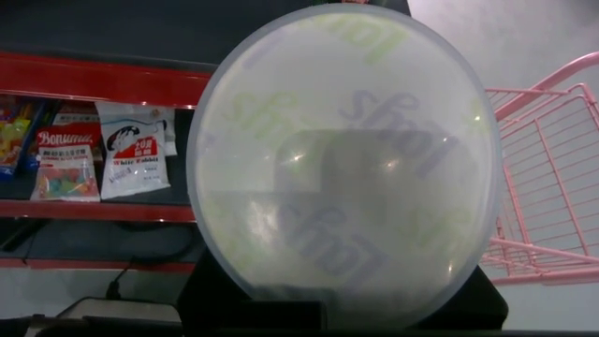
Quick one: depth of the point at <130, 210>? (in cm) Round it. Number only.
66
Give the depth of the point at <2, 145> relative to the camera. (in cm) Round it. Number only.
62
does the camera sit more than 100 centimeters from the point at <137, 113>
(Y/N)
N
How big is the depth gap between the point at <168, 203> and the point at <62, 50>? (in cm) Round it. Number only.
39
Tell me if the point at <152, 273> is nearer to the camera than 200 centimeters. (Y/N)
Y
Where along the depth axis is the point at <59, 266>, counting from the camera? (in cm) Round it. Number only.
96
Please estimate how far the point at <152, 273> lies from the point at <62, 50>. (in cm) Round it. Number only.
88
